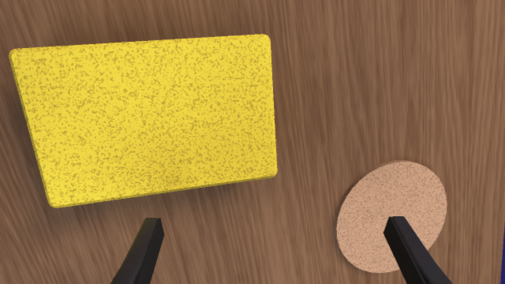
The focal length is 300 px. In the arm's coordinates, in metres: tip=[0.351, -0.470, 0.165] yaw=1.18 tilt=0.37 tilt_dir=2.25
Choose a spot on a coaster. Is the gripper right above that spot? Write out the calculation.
Coaster: pixel (383, 200)
Spot straight below the gripper: (246, 170)
Gap right in the picture: about 0.100 m
Gap up in the picture: about -0.029 m
Picture right, in the arm's axes = (cos(yaw), sin(yaw)) = (cos(1.18), sin(1.18)) = (0.381, 0.925)
Picture up, in the arm's axes = (-sin(yaw), cos(yaw)) = (-0.925, 0.381)
Move = gap right * picture right + gap up * picture up = 0.100 * (0.381, 0.925) + (-0.029) * (-0.925, 0.381) = (0.065, 0.081) m
New position = tip + move = (0.351, -0.470) + (0.065, 0.081) = (0.416, -0.389) m
Distance to move = sqrt(0.065^2 + 0.081^2) = 0.104 m
Lined up (within 0.02 m)? 0.104 >= 0.02, so no
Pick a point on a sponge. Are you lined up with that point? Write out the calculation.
Sponge: pixel (147, 115)
Spot straight below the gripper: (246, 170)
Gap right in the picture: about -0.053 m
Gap up in the picture: about 0.044 m
Picture right, in the arm's axes = (cos(yaw), sin(yaw)) = (cos(1.18), sin(1.18)) = (0.381, 0.925)
Picture up, in the arm's axes = (-sin(yaw), cos(yaw)) = (-0.925, 0.381)
Move = gap right * picture right + gap up * picture up = -0.053 * (0.381, 0.925) + 0.044 * (-0.925, 0.381) = (-0.061, -0.032) m
New position = tip + move = (0.351, -0.470) + (-0.061, -0.032) = (0.290, -0.502) m
Distance to move = sqrt((-0.061)^2 + (-0.032)^2) = 0.069 m
Lined up (within 0.02 m)? 0.069 >= 0.02, so no
